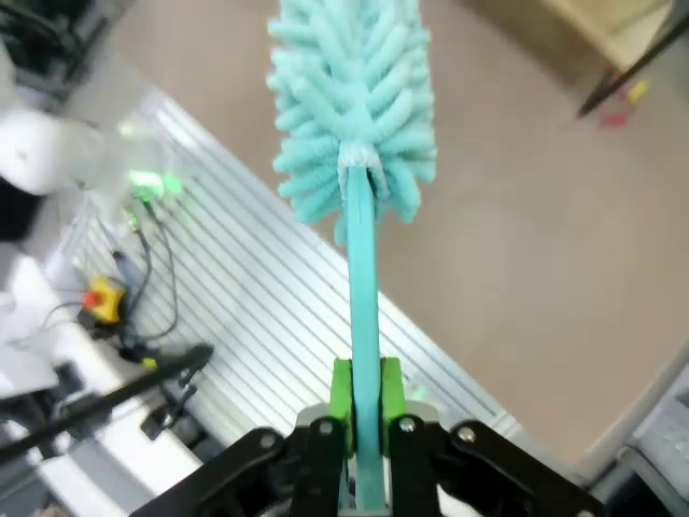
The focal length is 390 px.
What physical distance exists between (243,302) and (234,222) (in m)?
0.156

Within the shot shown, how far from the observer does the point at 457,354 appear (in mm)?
533

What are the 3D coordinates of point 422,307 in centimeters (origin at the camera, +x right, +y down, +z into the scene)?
(11.2, 5.6, 53.7)

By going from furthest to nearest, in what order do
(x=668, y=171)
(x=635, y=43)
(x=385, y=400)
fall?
1. (x=668, y=171)
2. (x=635, y=43)
3. (x=385, y=400)

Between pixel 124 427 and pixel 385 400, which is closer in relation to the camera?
pixel 385 400

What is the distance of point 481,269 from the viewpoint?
518 mm

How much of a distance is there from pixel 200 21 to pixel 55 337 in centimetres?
74.2

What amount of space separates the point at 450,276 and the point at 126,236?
67.6cm

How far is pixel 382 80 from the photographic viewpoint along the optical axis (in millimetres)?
124

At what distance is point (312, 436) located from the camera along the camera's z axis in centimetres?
9.9

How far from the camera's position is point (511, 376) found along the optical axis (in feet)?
1.708

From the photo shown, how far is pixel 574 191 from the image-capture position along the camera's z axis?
482mm

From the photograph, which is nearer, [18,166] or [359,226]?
[359,226]

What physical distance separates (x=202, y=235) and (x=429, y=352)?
0.492m

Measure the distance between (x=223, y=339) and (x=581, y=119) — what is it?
755mm

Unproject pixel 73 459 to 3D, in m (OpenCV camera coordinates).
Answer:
(-0.676, 0.482, 0.720)

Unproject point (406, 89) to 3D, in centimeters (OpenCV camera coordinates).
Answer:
(2.2, -6.3, 12.6)

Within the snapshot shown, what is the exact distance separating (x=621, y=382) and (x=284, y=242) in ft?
2.100

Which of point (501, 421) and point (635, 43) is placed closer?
point (635, 43)

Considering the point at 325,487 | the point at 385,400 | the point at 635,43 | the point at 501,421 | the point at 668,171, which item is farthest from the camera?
the point at 501,421

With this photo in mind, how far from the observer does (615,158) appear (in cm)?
46.4

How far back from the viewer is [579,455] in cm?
50.8

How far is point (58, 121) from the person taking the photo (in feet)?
1.434
